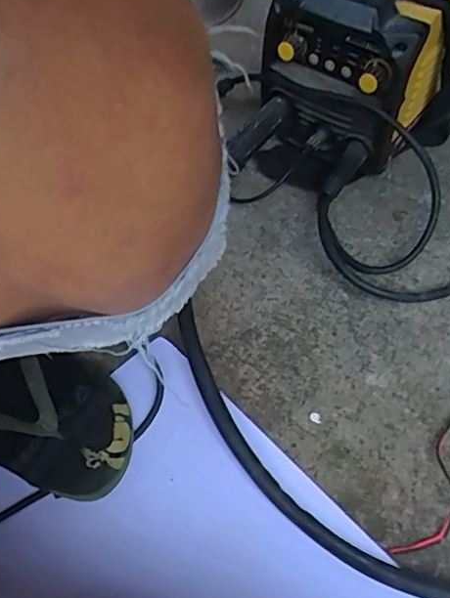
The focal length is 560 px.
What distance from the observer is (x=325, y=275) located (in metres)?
0.565

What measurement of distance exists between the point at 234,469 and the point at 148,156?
35.2 cm

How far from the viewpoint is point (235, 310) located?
543 millimetres

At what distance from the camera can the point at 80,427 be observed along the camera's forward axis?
438 millimetres

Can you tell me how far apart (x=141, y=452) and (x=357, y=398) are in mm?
194

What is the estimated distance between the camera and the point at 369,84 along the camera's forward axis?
53.3cm

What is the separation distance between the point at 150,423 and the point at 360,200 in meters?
0.338

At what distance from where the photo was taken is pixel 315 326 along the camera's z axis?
535 millimetres

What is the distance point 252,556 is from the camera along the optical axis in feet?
1.390

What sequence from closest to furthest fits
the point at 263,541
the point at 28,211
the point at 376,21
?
the point at 28,211 < the point at 263,541 < the point at 376,21

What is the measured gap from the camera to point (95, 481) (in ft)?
1.391

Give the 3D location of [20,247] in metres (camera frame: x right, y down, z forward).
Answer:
(-0.050, -0.012, 0.133)

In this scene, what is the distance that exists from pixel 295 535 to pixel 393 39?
0.421m

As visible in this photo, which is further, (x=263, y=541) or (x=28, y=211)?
(x=263, y=541)

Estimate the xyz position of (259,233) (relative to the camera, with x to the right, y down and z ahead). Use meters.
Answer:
(0.036, -0.069, 0.599)

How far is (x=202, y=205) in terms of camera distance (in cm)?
17.0

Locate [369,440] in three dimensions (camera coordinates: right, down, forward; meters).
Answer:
(0.121, 0.120, 0.477)

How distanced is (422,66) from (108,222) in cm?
51.7

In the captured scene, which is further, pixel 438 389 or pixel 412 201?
pixel 412 201

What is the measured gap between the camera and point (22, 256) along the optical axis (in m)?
0.136

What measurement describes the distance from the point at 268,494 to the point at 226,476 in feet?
0.117

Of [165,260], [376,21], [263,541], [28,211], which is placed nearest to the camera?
[28,211]

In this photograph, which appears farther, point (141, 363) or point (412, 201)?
point (412, 201)
